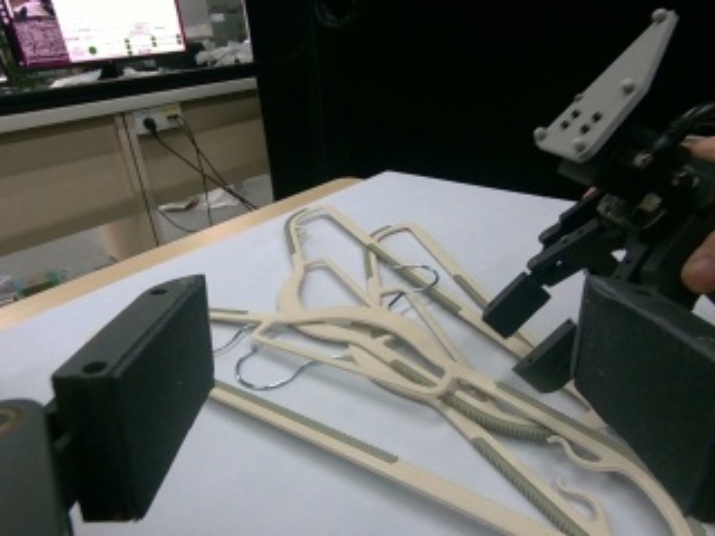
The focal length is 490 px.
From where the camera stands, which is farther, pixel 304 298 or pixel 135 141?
pixel 135 141

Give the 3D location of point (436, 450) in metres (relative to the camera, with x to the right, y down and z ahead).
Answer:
(0.044, 0.101, 0.268)

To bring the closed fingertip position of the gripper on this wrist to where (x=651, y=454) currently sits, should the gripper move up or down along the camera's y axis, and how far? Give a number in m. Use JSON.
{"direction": "down", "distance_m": 0.023}

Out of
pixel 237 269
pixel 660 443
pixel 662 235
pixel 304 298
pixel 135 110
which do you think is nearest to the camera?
pixel 660 443

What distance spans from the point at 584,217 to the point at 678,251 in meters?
0.073

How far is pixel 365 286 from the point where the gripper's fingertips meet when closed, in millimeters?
323

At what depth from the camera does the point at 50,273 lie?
5.848 ft

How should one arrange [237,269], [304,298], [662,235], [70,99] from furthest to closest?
[70,99]
[237,269]
[304,298]
[662,235]

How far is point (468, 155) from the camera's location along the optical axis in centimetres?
104.2

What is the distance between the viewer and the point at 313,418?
0.296 metres

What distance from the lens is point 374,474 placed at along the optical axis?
0.846 feet

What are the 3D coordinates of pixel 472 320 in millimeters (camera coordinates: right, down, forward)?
(89, 41, 376)

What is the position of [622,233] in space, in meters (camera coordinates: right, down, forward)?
(0.144, -0.019, 0.263)

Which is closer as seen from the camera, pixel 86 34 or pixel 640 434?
pixel 640 434

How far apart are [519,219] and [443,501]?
1.213 feet

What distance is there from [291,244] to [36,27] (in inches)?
70.17

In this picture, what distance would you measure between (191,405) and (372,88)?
1.180m

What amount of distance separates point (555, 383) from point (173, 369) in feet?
0.700

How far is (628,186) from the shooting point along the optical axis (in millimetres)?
238

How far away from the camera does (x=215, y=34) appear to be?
87.48 inches

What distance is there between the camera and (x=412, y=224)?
53.4 cm

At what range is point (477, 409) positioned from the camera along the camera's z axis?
291mm

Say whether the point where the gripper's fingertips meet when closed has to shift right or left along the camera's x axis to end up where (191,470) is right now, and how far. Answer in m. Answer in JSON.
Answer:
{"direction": "left", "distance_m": 0.101}

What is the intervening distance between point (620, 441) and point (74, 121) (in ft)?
4.976

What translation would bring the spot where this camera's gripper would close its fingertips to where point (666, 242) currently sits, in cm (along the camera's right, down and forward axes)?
(13.5, -1.9, 11.1)

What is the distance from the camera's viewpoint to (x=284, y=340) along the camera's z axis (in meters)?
0.372
